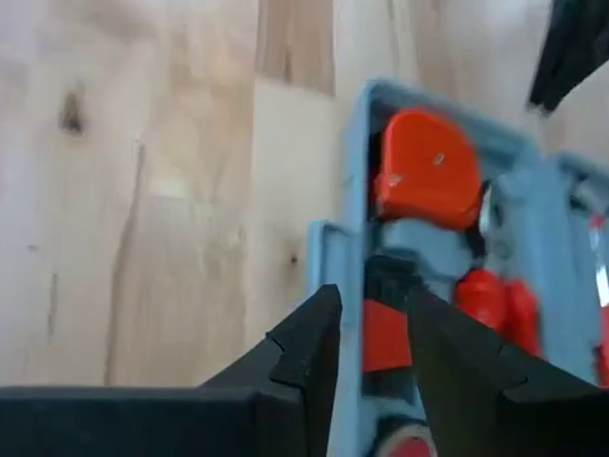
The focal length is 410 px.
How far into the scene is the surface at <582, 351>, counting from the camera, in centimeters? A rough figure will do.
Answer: approx. 20 centimeters
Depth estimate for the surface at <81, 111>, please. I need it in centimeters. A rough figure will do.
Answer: approx. 17 centimeters
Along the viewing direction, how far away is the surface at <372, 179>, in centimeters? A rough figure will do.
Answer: approx. 19 centimeters
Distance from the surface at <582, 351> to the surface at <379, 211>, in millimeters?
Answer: approx. 136 millimeters
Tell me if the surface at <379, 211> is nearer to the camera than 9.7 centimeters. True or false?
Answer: false
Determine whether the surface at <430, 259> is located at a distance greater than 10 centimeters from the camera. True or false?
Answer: true
